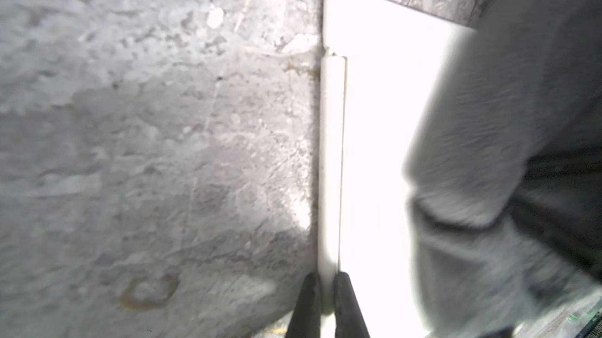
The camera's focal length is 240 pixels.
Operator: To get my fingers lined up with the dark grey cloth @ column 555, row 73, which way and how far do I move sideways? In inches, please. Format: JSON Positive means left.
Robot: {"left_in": -4}
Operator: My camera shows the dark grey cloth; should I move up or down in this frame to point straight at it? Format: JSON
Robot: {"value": "up"}
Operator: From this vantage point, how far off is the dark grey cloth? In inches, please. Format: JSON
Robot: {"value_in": 4}
